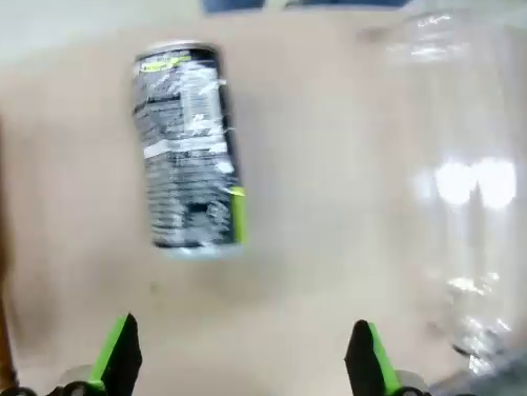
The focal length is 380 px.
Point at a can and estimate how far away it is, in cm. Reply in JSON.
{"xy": [181, 117], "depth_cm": 18.9}
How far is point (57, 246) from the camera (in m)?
0.24
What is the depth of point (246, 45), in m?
0.23
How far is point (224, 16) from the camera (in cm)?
22.6
